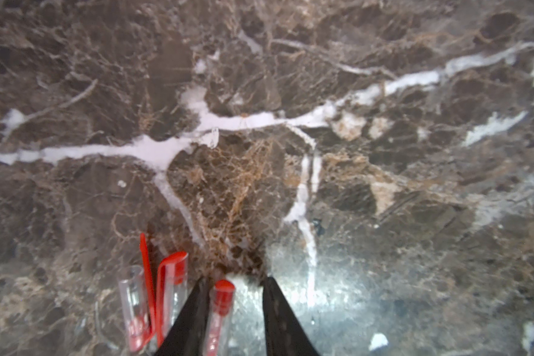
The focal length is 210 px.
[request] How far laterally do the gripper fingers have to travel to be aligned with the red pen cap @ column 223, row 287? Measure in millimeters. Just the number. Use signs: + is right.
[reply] -6
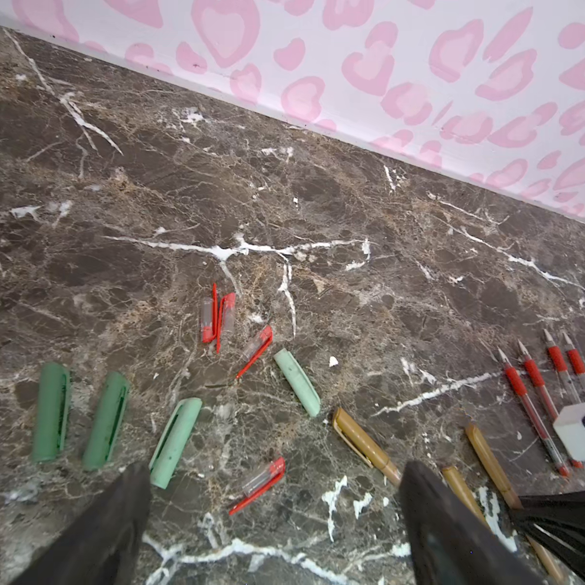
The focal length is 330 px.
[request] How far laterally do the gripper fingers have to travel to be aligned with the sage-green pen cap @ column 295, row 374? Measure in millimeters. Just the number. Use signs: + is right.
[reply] +16
